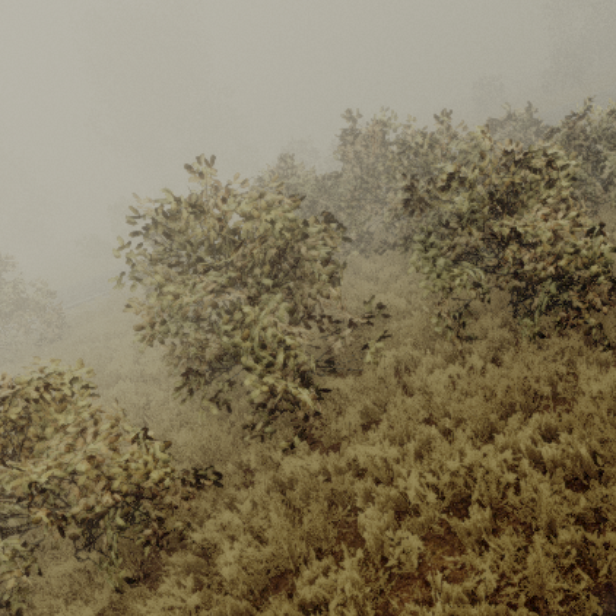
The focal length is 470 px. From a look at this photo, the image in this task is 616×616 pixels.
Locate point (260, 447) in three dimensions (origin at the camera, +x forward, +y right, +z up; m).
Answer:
(6.23, -0.60, -1.88)

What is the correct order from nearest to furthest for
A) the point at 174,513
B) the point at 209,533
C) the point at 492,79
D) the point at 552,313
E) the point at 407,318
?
the point at 209,533, the point at 174,513, the point at 552,313, the point at 407,318, the point at 492,79

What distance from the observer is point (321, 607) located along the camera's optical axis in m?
3.93

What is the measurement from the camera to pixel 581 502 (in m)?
3.64

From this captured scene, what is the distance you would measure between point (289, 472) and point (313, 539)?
3.12 feet

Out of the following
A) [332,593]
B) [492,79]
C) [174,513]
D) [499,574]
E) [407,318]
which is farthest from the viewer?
[492,79]

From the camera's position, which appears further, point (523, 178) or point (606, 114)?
point (606, 114)

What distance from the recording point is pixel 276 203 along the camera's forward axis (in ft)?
22.0

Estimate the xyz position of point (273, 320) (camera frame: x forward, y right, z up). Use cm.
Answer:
(589, -39, -18)

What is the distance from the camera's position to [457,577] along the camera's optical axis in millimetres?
3968

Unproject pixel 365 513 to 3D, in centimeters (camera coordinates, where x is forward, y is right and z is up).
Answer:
(474, 62, -218)

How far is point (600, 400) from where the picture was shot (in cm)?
470

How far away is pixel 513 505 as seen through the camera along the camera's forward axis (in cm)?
441

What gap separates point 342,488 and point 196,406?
4.15 metres

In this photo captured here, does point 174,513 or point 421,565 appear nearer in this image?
point 421,565

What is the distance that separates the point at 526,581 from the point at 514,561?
21.3 inches

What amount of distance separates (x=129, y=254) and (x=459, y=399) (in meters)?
4.86

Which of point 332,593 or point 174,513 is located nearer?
point 332,593

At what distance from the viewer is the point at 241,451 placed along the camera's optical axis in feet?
22.6

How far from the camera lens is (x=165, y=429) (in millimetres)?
7821
